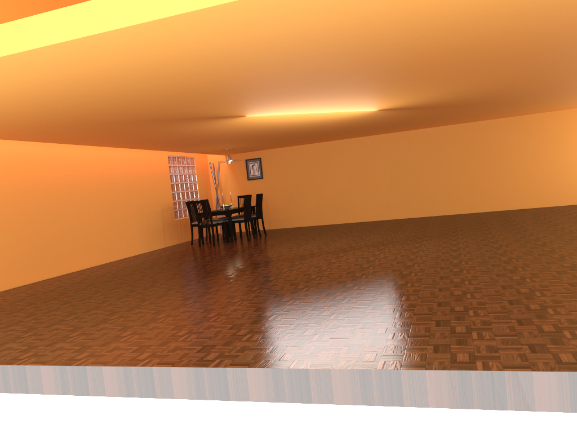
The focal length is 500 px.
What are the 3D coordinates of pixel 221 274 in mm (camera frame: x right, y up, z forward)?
(-714, -624, 5343)

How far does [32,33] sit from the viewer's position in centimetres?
263

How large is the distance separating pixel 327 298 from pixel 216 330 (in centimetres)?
93

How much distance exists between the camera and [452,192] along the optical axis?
9653mm

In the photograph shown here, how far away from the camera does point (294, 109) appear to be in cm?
562

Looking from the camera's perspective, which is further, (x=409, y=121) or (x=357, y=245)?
(x=409, y=121)

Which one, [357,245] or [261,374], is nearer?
[261,374]

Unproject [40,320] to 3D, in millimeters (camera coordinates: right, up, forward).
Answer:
(-1992, -834, 4010)

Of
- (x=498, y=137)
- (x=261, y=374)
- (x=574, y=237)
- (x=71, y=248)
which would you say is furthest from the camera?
(x=498, y=137)

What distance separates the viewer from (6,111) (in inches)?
162

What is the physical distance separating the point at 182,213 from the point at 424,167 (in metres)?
4.85

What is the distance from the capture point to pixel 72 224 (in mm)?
7041

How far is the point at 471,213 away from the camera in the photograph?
31.3 ft

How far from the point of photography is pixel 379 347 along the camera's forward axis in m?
2.52

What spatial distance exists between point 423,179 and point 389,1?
7614mm

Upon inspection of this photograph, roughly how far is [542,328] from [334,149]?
7.99 metres

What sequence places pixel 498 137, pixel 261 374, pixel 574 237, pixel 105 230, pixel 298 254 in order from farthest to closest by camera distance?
pixel 498 137 > pixel 105 230 > pixel 298 254 > pixel 574 237 > pixel 261 374

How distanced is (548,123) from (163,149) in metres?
6.87

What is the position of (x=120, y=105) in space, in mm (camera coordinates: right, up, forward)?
(-1466, 969, 4371)

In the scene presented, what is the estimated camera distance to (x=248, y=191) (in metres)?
10.9

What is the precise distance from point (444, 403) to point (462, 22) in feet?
7.09

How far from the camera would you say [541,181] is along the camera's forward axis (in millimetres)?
9164

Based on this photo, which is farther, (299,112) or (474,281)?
(299,112)
